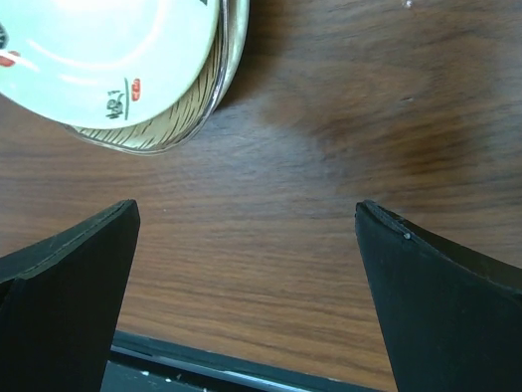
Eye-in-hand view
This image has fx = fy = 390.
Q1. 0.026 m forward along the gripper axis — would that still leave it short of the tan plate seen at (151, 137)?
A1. yes

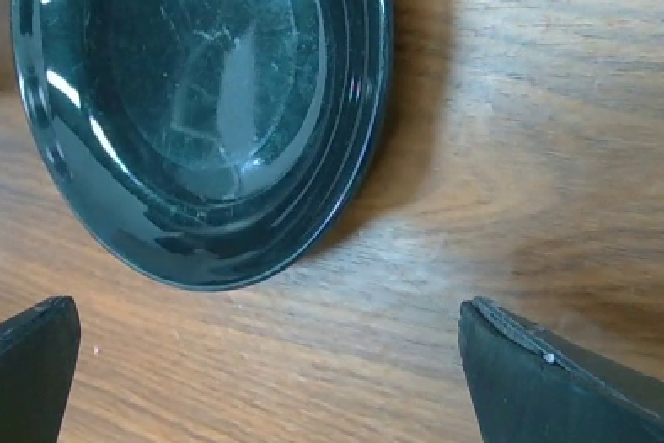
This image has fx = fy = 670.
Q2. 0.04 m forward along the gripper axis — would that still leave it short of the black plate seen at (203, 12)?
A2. yes

